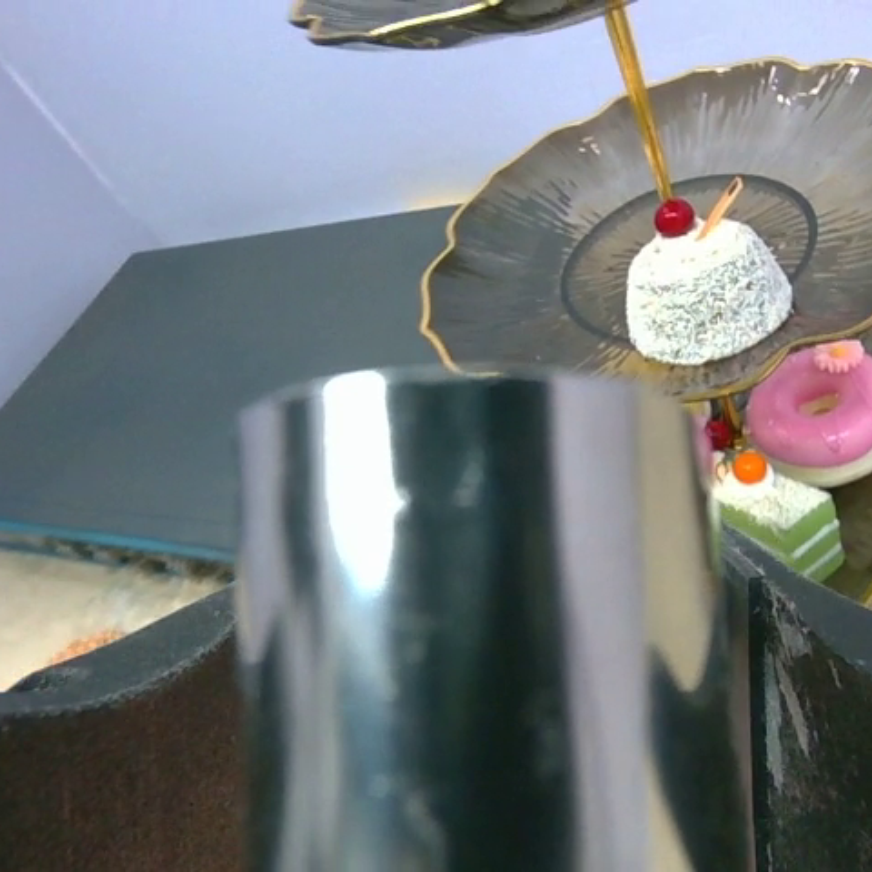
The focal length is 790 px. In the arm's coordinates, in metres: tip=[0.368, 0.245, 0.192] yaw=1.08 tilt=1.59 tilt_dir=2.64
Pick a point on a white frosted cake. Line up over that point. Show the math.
White frosted cake: at (707, 286)
Going straight down, the gripper lands at: (711, 800)
Offset right in the image ≈ 0.041 m
Offset up in the image ≈ 0.109 m
Image right, in the arm's axes = (cos(yaw), sin(yaw)) = (cos(1.08), sin(1.08)) = (0.471, 0.882)
Image up, in the arm's axes = (-sin(yaw), cos(yaw)) = (-0.882, 0.471)
Move = offset right × image right + offset up × image up = 0.041 × (0.471, 0.882) + 0.109 × (-0.882, 0.471) = (-0.077, 0.088) m
Target = tip + move = (0.368, 0.245) + (-0.077, 0.088) = (0.291, 0.333) m
Distance to move = √((-0.077)² + 0.088²) = 0.117 m
Lined up before the move (within 0.02 m)? 0.117 ≥ 0.02, so no
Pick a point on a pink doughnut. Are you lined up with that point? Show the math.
Pink doughnut: at (831, 404)
Going straight down, the gripper lands at: (711, 800)
Offset right in the image ≈ 0.077 m
Offset up in the image ≈ 0.146 m
Image right, in the arm's axes = (cos(yaw), sin(yaw)) = (cos(1.08), sin(1.08)) = (0.471, 0.882)
Image up, in the arm's axes = (-sin(yaw), cos(yaw)) = (-0.882, 0.471)
Move = offset right × image right + offset up × image up = 0.077 × (0.471, 0.882) + 0.146 × (-0.882, 0.471) = (-0.093, 0.137) m
Target = tip + move = (0.368, 0.245) + (-0.093, 0.137) = (0.275, 0.382) m
Distance to move = √((-0.093)² + 0.137²) = 0.166 m
Lined up (within 0.02 m)? 0.166 ≥ 0.02, so no
